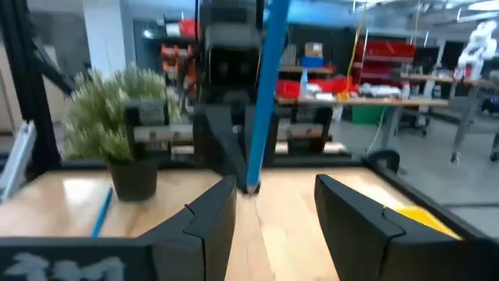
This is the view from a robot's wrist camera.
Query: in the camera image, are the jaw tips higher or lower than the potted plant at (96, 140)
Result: lower
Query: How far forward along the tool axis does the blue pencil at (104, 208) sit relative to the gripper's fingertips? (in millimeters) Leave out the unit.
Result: 247
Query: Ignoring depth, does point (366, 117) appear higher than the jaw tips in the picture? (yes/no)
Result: yes
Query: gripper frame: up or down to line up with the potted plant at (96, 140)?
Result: down
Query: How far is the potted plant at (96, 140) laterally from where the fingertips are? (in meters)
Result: 0.234 to the left
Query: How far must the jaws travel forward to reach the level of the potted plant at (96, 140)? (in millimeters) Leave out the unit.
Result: 239
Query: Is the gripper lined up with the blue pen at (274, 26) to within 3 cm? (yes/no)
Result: no
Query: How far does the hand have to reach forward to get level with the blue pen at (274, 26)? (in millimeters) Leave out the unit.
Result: 24
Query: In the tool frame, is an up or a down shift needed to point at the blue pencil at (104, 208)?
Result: down
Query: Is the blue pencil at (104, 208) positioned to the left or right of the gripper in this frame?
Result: left
